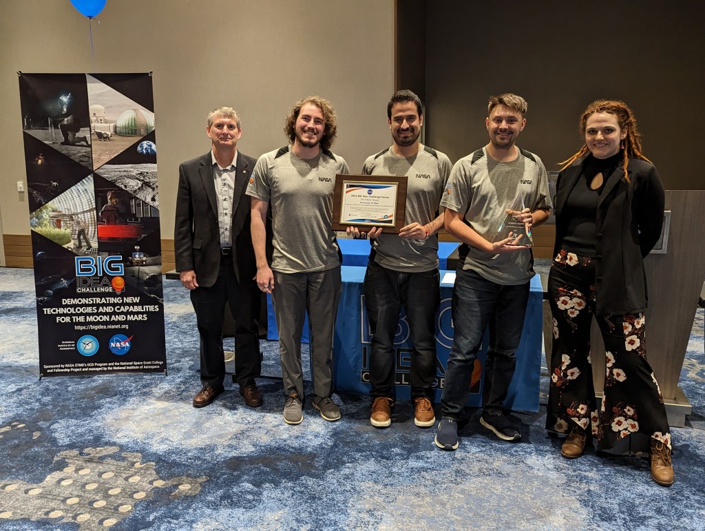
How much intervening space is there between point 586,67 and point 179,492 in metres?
7.19

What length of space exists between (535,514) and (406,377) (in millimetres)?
1135

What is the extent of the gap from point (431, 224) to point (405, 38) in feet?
13.6

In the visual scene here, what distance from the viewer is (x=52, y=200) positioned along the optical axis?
131 inches

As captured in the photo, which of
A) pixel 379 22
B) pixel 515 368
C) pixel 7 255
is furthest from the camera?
pixel 7 255

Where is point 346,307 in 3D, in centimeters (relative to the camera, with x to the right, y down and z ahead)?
(-3, 24, 316)

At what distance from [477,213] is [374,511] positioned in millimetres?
1353

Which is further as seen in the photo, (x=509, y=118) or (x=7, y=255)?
(x=7, y=255)

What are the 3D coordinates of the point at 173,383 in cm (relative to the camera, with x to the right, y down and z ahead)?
(-111, 74, 343)

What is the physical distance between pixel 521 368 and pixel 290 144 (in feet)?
5.59

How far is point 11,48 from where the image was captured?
677 cm

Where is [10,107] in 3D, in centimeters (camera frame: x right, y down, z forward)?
(-432, -200, 696)

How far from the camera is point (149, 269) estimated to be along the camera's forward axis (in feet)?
11.2

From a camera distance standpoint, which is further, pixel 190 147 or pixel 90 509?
pixel 190 147

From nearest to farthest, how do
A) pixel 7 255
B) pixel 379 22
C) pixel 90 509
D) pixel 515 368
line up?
pixel 90 509, pixel 515 368, pixel 379 22, pixel 7 255

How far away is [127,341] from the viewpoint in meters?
3.50

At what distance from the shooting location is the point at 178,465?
247 centimetres

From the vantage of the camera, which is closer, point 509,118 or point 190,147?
point 509,118

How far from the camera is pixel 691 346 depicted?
4.08 m

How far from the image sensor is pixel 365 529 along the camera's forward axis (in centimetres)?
203

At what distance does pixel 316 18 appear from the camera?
5816 mm

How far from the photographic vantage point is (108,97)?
3.22 meters

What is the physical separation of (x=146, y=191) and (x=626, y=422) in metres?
2.85
